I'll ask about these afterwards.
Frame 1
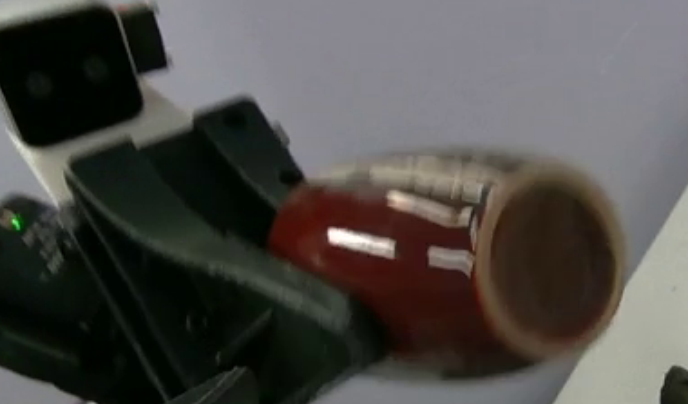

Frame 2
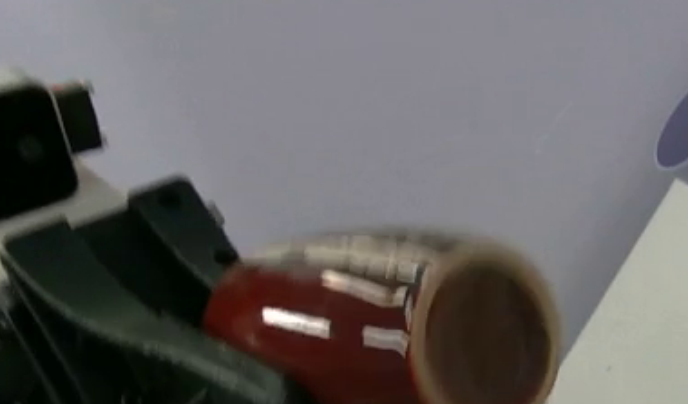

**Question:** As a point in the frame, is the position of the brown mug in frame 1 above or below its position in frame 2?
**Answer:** above

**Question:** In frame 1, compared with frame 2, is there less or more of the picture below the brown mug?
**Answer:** more

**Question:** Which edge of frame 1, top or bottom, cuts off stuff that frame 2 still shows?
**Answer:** top

